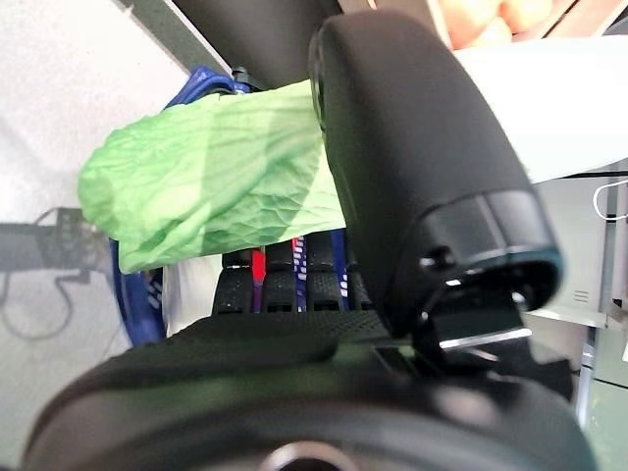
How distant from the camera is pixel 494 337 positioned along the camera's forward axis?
0.154 feet

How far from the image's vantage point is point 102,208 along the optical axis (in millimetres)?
128
